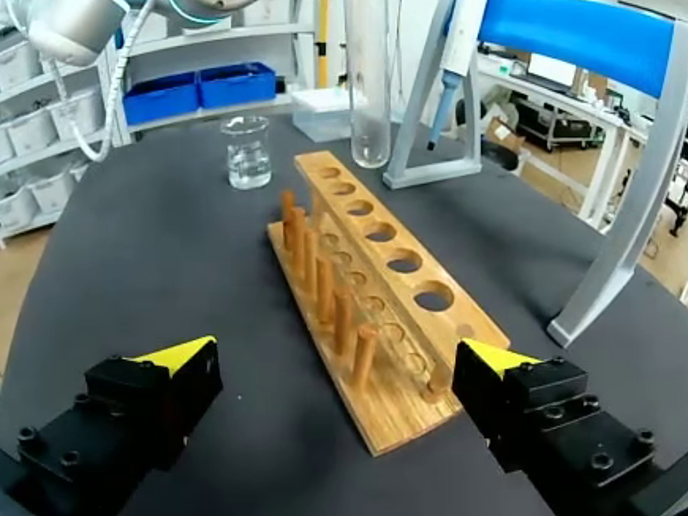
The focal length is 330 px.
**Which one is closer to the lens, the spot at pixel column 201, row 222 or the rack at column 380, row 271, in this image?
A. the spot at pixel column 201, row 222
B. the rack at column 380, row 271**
B

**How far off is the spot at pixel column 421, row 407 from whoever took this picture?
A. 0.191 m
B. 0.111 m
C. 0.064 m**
A

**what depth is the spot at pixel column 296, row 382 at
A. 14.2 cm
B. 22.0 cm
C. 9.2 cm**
B

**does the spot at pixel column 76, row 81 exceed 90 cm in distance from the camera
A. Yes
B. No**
A

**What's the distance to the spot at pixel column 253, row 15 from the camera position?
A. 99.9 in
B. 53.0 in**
B

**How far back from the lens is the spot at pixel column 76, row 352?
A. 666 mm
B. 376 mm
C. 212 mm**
C

